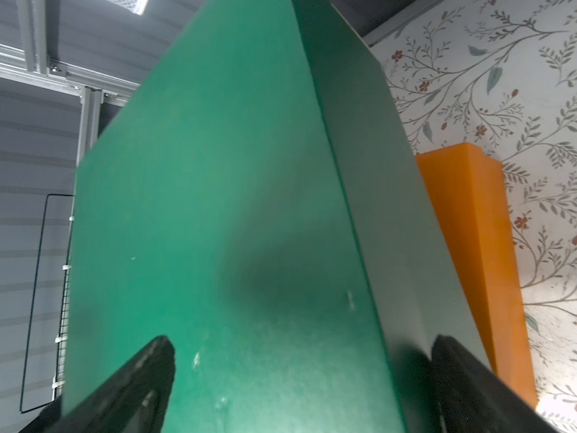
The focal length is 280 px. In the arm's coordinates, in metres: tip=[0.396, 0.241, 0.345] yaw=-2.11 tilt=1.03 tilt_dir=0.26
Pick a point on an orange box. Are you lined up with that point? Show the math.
Orange box: at (470, 214)
Going straight down, the gripper lands at: (307, 353)
Gap right in the image ≈ -0.024 m, ignoring height (the point only appears right of the landing spot because of the viewpoint)
Gap up in the image ≈ 0.061 m
Image right, in the arm's axes = (cos(yaw), sin(yaw)) = (cos(-2.11), sin(-2.11)) = (-0.513, -0.858)
Image up, in the arm's axes = (-sin(yaw), cos(yaw)) = (0.858, -0.513)
Move = gap right × image right + gap up × image up = -0.024 × (-0.513, -0.858) + 0.061 × (0.858, -0.513) = (0.065, -0.011) m
New position = tip + move = (0.396, 0.241) + (0.065, -0.011) = (0.461, 0.230) m
Length of the move = √(0.065² + (-0.011)²) = 0.066 m
Lined up (within 0.02 m)? 0.066 ≥ 0.02, so no
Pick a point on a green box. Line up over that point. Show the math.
Green box: at (219, 204)
Going straight down, the gripper lands at: (307, 353)
Gap right in the image ≈ -0.039 m
Gap up in the image ≈ 0.049 m
Image right, in the arm's axes = (cos(yaw), sin(yaw)) = (cos(-2.11), sin(-2.11)) = (-0.513, -0.858)
Image up, in the arm's axes = (-sin(yaw), cos(yaw)) = (0.858, -0.513)
Move = gap right × image right + gap up × image up = -0.039 × (-0.513, -0.858) + 0.049 × (0.858, -0.513) = (0.062, 0.008) m
New position = tip + move = (0.396, 0.241) + (0.062, 0.008) = (0.458, 0.249) m
Length of the move = √(0.062² + 0.008²) = 0.063 m
Lined up already (within 0.02 m)? 0.063 ≥ 0.02, so no
